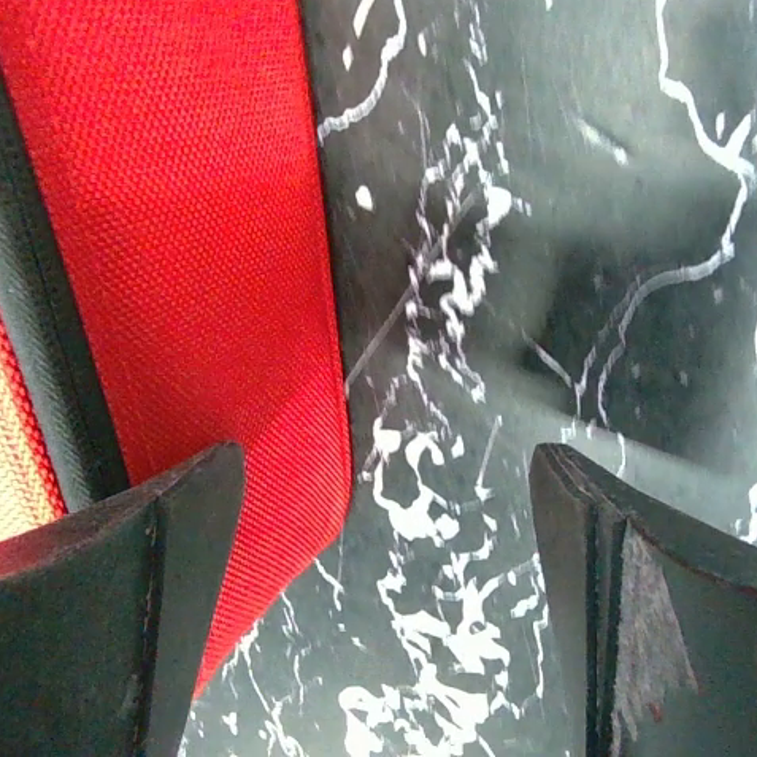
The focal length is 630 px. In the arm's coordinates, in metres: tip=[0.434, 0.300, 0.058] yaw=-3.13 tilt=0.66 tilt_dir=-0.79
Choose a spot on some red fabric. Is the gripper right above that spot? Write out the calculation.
Red fabric: at (162, 107)
Going straight down, the gripper lands at: (449, 394)
Gap right in the image ≈ -0.041 m
Gap up in the image ≈ 0.074 m
Image right, in the arm's axes = (cos(yaw), sin(yaw)) = (cos(-3.13), sin(-3.13)) = (-1.000, -0.012)
Image up, in the arm's axes = (-sin(yaw), cos(yaw)) = (0.012, -1.000)
Move = gap right * image right + gap up * image up = -0.041 * (-1.000, -0.012) + 0.074 * (0.012, -1.000) = (0.042, -0.074) m
Goal = tip + move = (0.434, 0.300) + (0.042, -0.074) = (0.476, 0.226) m
Length of the move = sqrt(0.042^2 + (-0.074)^2) = 0.085 m
Lined up (within 0.02 m)? 0.085 >= 0.02, so no
